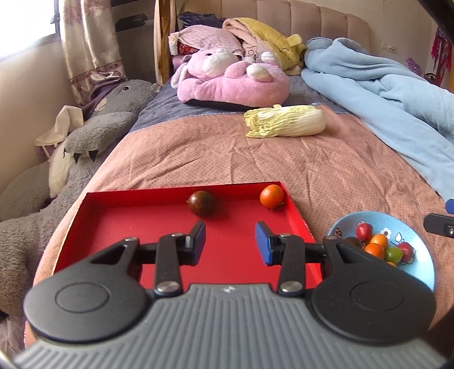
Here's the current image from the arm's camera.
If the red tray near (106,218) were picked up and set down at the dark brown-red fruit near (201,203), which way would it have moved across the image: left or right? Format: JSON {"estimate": "right"}
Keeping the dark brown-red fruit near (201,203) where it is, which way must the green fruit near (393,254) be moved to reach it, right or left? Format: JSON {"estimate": "left"}
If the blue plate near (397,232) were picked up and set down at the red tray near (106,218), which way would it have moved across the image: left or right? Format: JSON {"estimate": "left"}
